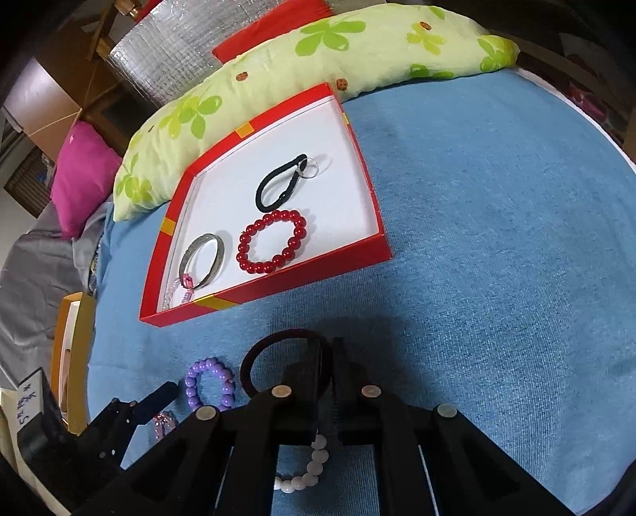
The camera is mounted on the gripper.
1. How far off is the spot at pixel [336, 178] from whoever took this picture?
I'd estimate 19.7 cm.
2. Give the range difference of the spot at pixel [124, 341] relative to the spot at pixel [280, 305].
The spot at pixel [124, 341] sits 9.7 cm further back.
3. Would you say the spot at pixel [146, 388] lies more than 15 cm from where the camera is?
yes
